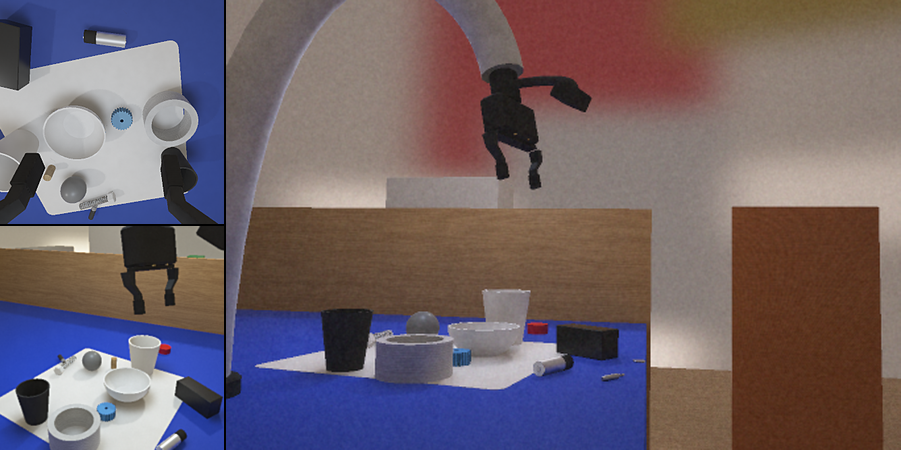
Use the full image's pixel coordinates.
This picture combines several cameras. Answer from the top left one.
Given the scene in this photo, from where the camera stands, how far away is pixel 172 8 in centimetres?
32.4

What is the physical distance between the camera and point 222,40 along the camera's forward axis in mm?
339

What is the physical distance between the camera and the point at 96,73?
0.377 m

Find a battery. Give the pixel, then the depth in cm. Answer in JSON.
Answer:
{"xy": [104, 38], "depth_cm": 33.1}

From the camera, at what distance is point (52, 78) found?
386mm

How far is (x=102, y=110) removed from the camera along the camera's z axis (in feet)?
1.341

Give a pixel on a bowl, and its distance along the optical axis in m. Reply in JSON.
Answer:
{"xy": [74, 133], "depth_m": 0.431}

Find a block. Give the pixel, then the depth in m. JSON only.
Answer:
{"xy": [10, 53], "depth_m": 0.324}

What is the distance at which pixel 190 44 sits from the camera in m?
0.346

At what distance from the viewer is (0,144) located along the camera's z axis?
0.367 m

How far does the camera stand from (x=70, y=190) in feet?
1.433

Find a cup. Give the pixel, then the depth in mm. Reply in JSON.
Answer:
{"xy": [0, 165], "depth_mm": 415}

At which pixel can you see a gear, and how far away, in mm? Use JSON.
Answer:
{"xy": [121, 118], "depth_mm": 392}
